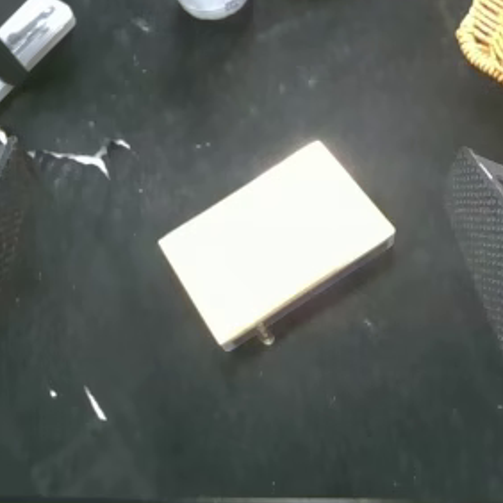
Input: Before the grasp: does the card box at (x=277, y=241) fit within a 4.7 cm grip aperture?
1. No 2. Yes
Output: 1.
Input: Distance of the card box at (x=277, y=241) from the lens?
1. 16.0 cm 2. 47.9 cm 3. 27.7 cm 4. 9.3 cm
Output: 3.
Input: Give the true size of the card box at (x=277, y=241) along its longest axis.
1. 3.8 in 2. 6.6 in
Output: 1.
